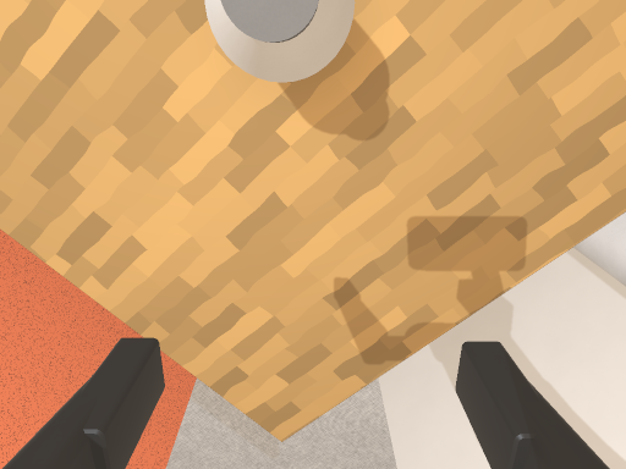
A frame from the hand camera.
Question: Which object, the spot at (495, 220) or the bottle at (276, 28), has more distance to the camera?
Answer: It's the spot at (495, 220).

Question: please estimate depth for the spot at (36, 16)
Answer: Roughly 0.266 m from the viewpoint.

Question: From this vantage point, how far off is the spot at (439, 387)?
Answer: Maybe 0.648 m.

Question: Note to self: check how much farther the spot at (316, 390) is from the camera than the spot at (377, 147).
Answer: 0.092 m.

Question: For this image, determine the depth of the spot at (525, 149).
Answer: Roughly 0.303 m from the viewpoint.

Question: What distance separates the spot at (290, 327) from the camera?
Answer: The spot at (290, 327) sits about 0.365 m away.

